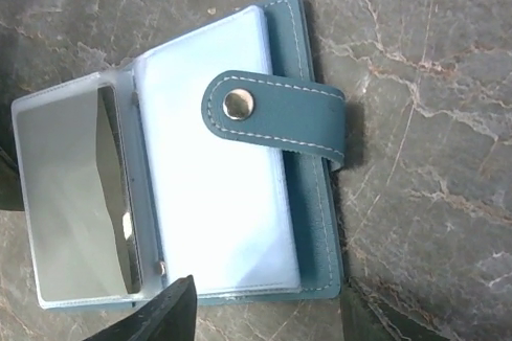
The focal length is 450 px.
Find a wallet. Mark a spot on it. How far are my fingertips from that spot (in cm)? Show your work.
Where the fingertips would meet: at (267, 286), depth ≈ 15.0 cm
Wallet: at (180, 155), depth ≈ 17.2 cm
Forward = object depth − fingertip depth = 17.2 − 15.0 = 2.2 cm
Right of the fingertips ≈ -3.3 cm
Down from the fingertips ≈ -4.7 cm
Straight-line distance = √(forward² + right² + down²) = √(2.2² + (-3.3)² + (-4.7)²) = 6.1 cm
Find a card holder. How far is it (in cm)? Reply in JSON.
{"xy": [99, 268], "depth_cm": 18.9}
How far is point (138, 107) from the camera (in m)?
0.182
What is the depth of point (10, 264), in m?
0.250
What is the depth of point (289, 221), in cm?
15.2
